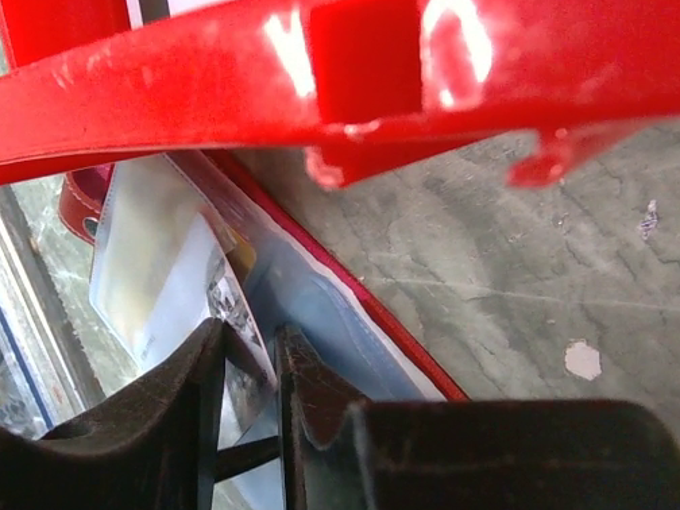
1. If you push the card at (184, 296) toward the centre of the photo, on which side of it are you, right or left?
left
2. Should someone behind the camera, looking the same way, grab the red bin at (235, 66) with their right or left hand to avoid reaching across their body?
left
